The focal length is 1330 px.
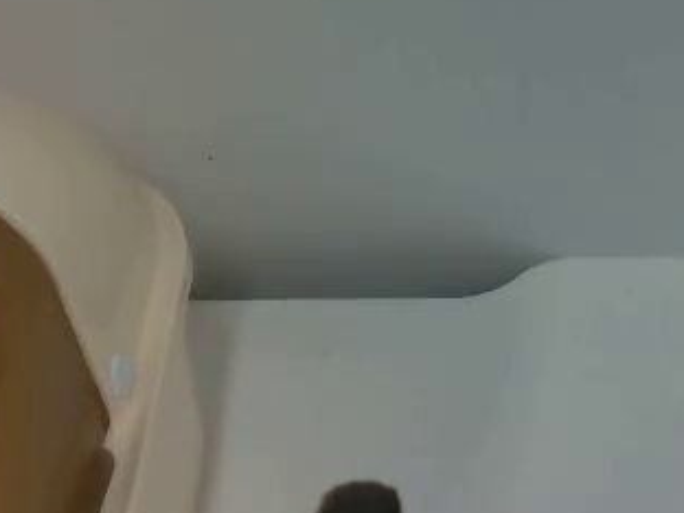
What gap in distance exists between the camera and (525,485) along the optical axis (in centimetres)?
63.3

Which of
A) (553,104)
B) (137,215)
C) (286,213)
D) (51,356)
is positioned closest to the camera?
(51,356)

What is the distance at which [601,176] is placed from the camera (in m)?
0.69

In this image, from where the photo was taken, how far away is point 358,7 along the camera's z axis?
2.038 feet

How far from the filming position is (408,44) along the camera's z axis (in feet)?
2.08

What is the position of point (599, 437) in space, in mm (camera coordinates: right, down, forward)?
(126, 89, 647)

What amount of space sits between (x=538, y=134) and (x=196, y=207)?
0.634 ft

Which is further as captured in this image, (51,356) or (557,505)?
(557,505)

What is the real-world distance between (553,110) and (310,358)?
0.18 metres

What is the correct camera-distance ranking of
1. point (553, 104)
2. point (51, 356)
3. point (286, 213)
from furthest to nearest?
point (286, 213) → point (553, 104) → point (51, 356)

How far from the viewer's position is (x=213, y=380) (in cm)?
71.2

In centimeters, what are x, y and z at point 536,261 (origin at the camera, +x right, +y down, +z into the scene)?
(10.8, 0.3, 73.9)

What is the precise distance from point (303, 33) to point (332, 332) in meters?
0.17

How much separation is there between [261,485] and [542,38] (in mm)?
254

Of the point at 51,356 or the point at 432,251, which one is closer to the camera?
the point at 51,356

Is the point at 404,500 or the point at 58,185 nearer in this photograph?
the point at 58,185

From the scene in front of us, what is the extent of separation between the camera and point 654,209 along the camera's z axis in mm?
699

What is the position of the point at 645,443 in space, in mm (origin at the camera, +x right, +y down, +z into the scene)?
(147, 91, 641)

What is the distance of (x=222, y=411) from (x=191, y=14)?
0.665 feet

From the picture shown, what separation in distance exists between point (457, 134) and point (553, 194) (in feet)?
0.21

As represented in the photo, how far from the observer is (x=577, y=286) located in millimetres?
725

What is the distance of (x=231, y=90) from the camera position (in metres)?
0.67

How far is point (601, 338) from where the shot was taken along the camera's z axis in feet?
2.28
